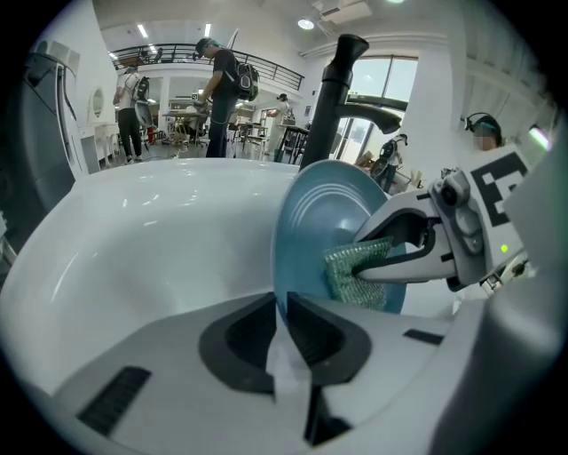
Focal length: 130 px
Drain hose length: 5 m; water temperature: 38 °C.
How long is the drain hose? The drain hose is 5 m long.
Give me the depth of the spot at (x=363, y=292). I need it in inches. 5 inches
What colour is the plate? blue
From this vantage point, how far off is the spot at (x=367, y=292), in inches? 5 inches
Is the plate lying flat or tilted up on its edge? tilted up on its edge
The scrubber located at (x=343, y=266) and the spot at (x=304, y=103): how much farther off is the second one, in inches? 163 inches
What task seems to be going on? A plate is being scrubbed over a sink with two grippers.
